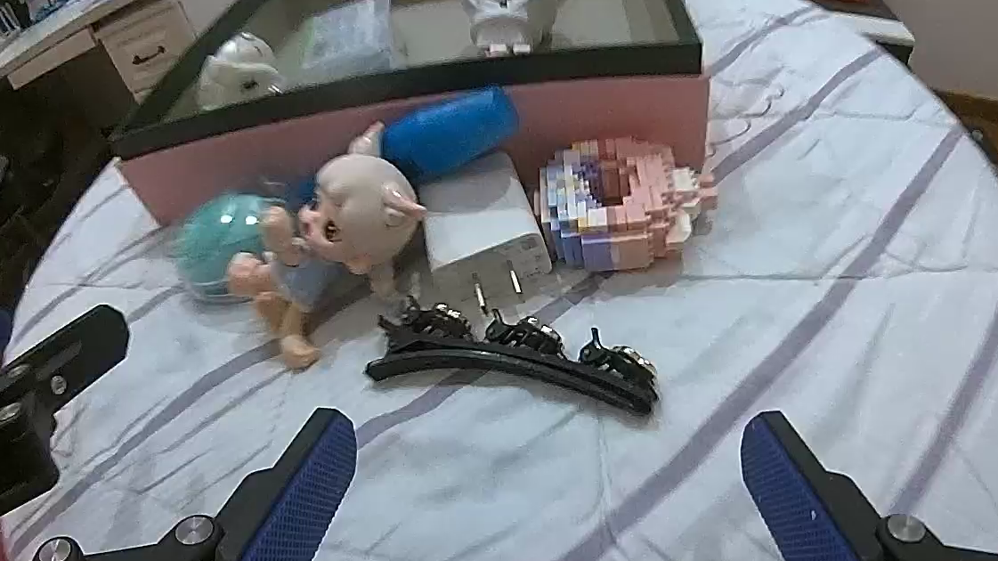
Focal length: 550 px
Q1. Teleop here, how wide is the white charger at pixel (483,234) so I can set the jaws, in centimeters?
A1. 3.8 cm

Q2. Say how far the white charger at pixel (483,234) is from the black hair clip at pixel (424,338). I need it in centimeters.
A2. 4.0 cm

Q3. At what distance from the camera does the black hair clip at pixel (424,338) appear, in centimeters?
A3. 17.4 cm

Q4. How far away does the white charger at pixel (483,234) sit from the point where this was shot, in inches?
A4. 7.2 in

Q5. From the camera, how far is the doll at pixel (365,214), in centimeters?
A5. 17.1 cm

